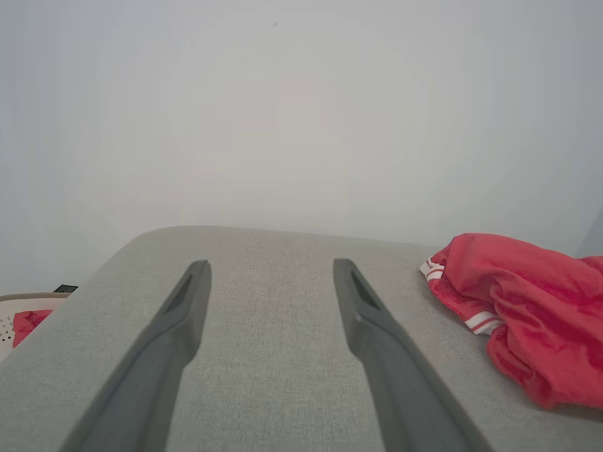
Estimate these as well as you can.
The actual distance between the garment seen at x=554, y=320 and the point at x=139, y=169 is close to 30.4 inches.
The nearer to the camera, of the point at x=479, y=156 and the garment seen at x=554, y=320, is the garment seen at x=554, y=320.
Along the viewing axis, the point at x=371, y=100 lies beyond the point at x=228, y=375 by 14.3 inches.
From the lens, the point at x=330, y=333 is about 12.8 inches away.
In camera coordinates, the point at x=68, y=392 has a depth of 9.6 inches.
